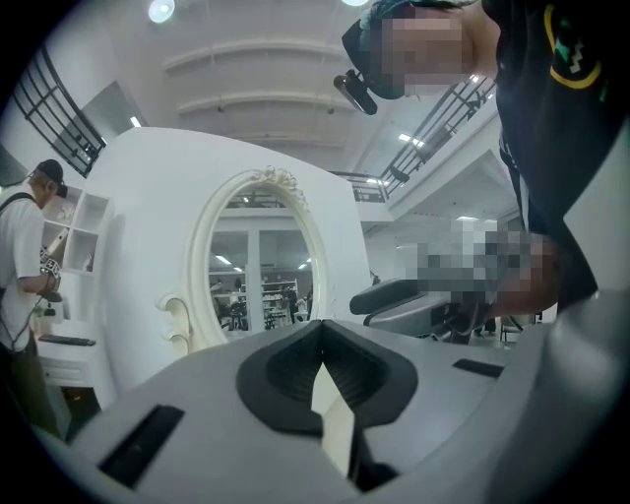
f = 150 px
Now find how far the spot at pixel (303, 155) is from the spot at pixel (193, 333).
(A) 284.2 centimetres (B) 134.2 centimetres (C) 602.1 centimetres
(C)

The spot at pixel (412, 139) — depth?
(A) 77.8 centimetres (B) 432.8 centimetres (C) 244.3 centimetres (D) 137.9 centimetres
(C)

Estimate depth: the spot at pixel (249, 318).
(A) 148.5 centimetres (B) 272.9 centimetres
(B)

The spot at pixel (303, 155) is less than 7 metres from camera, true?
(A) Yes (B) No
(A)

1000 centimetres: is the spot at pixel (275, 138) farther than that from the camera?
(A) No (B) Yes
(A)

